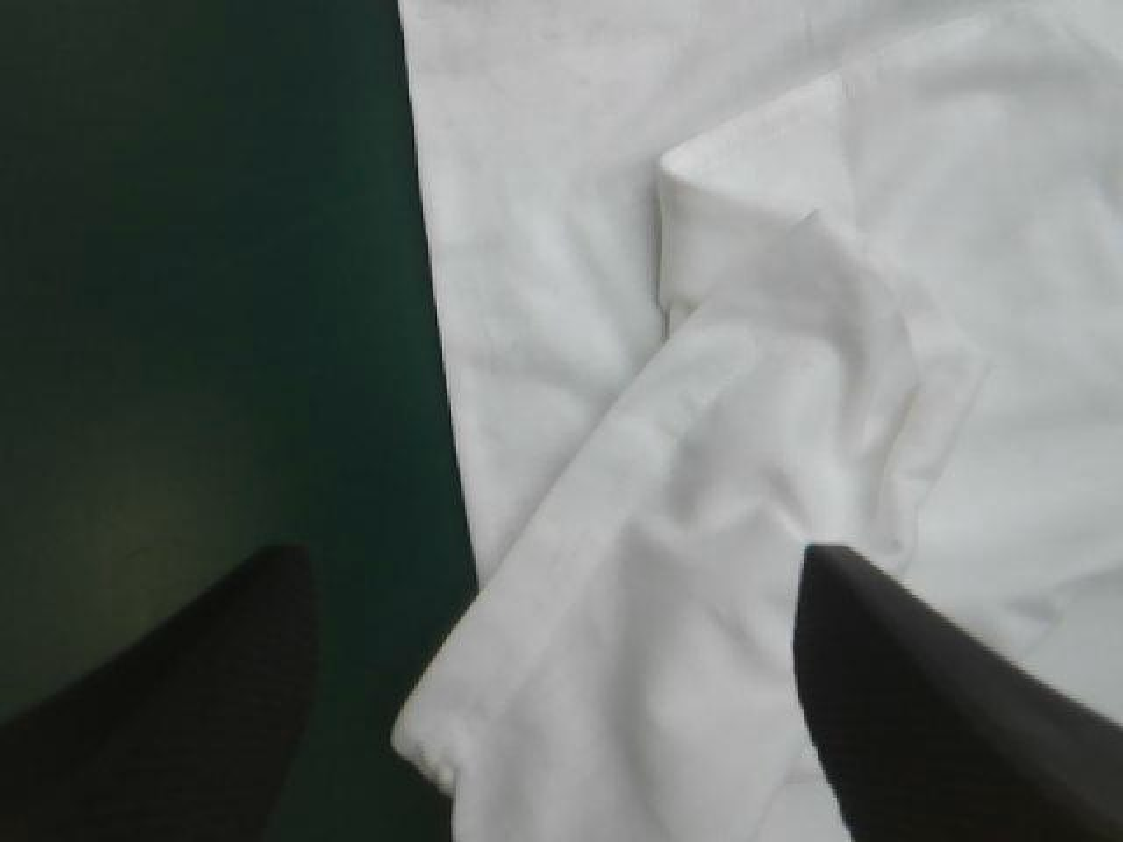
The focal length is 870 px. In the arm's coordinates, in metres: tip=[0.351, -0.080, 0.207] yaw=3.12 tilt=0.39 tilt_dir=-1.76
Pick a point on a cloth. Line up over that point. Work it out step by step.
Cloth: pixel (895, 227)
Spot straight below the gripper: (531, 499)
Gap right in the image ~ 0.106 m
Gap up in the image ~ 0.075 m
Image right, in the arm's axes = (cos(yaw), sin(yaw)) = (cos(3.12), sin(3.12)) = (-1.000, 0.022)
Image up, in the arm's axes = (-sin(yaw), cos(yaw)) = (-0.022, -1.000)
Move = gap right * image right + gap up * image up = 0.106 * (-1.000, 0.022) + 0.075 * (-0.022, -1.000) = (-0.108, -0.073) m
Target = tip + move = (0.351, -0.080) + (-0.108, -0.073) = (0.243, -0.153) m
Distance to move = sqrt((-0.108)**2 + (-0.073)**2) = 0.130 m
Already lined up (within 0.02 m)? 0.130 >= 0.02, so no
